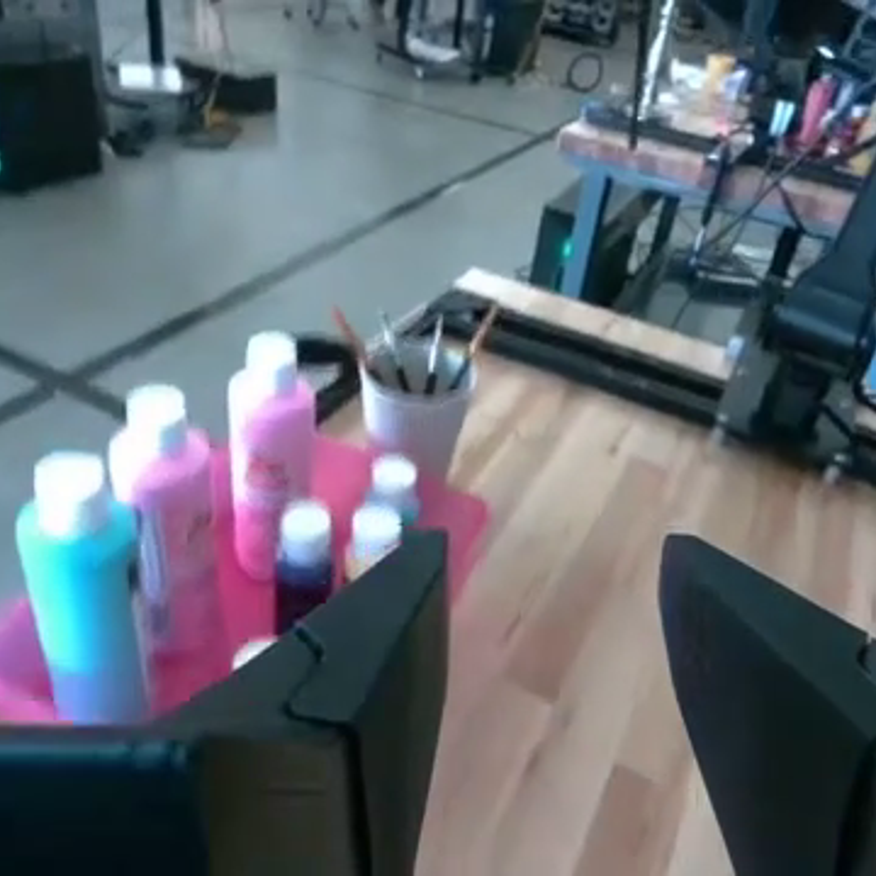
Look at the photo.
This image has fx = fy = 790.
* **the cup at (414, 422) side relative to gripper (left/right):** Left.
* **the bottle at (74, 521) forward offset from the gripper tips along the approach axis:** 8.1 inches.
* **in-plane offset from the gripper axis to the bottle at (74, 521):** 7.4 inches left, 3.6 inches down.
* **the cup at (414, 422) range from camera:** 21.4 inches.
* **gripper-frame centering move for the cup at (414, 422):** 2.4 inches left, 4.6 inches down.
